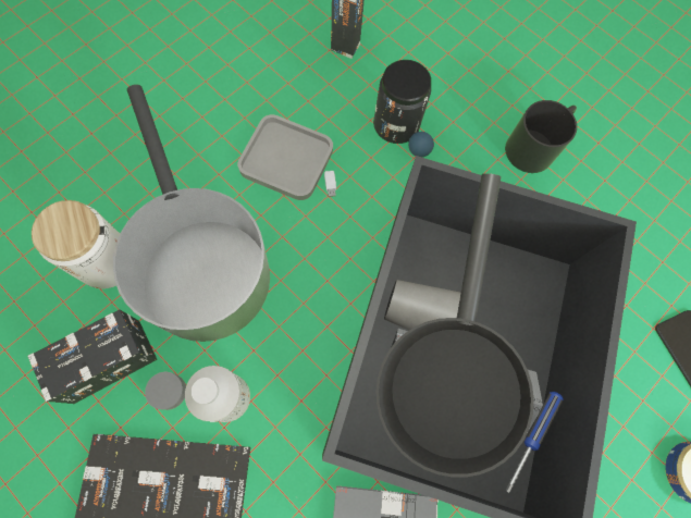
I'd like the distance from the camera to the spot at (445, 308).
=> 69 centimetres
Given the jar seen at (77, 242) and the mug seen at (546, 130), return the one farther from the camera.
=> the mug
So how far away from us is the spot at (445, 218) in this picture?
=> 82 centimetres
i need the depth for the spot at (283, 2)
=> 98 centimetres
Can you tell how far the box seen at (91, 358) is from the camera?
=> 68 centimetres
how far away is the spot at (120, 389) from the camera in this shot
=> 75 centimetres
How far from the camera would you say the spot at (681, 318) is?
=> 81 centimetres
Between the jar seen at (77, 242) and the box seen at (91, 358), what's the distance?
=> 15 centimetres
